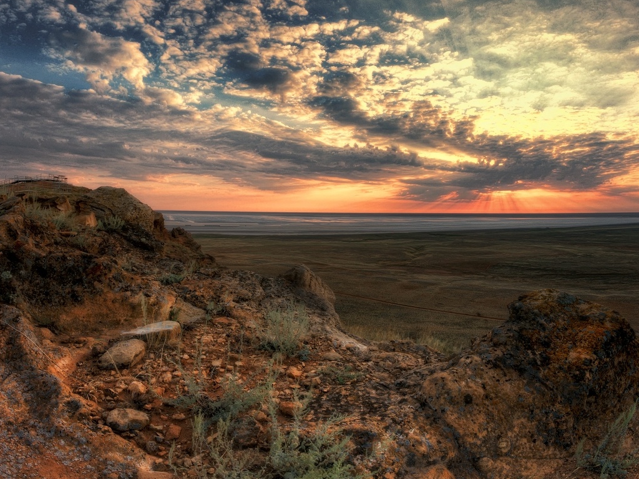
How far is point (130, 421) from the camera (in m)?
3.393
